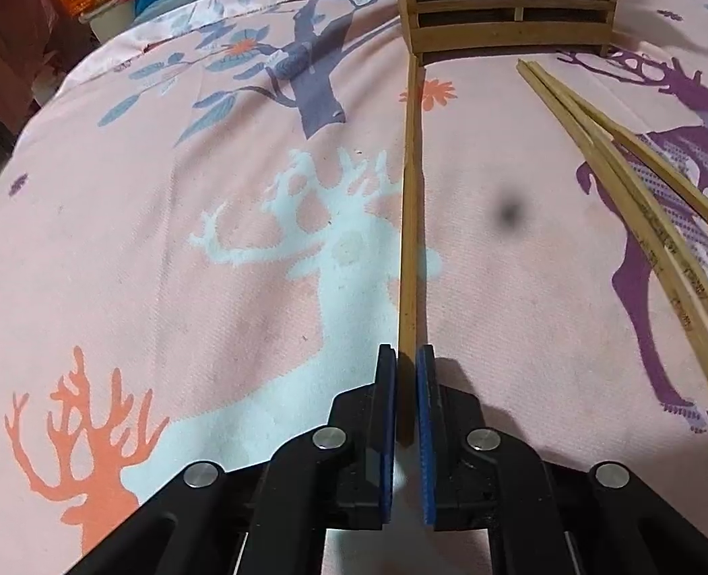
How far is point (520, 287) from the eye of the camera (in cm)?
13.5

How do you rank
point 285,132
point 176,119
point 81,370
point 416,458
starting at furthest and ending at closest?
point 176,119, point 285,132, point 81,370, point 416,458

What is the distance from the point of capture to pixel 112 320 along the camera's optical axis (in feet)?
0.524

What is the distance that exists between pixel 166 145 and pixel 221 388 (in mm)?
161

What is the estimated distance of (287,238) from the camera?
0.539 ft

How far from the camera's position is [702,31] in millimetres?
214

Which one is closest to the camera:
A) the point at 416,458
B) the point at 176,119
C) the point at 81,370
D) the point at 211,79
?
the point at 416,458

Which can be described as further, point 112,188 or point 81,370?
point 112,188

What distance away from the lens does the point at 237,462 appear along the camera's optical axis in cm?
12.1

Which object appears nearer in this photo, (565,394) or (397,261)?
(565,394)

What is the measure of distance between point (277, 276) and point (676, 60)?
293 mm

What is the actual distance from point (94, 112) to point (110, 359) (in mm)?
260

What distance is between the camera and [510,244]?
0.476 feet

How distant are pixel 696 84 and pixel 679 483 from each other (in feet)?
0.811

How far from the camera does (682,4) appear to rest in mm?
246

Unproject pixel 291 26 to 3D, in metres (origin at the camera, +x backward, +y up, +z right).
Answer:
(-0.284, 0.207, -0.057)

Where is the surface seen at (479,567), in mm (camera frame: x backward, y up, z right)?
(-92, -79, 32)

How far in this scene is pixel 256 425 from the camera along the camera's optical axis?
12.6 centimetres

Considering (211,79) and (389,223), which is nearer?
(389,223)

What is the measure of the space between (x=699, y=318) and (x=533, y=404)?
0.244 feet

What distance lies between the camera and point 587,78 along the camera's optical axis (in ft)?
0.636

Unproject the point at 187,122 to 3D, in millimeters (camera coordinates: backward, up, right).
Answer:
(-230, 99, -107)

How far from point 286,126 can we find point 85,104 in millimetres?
260
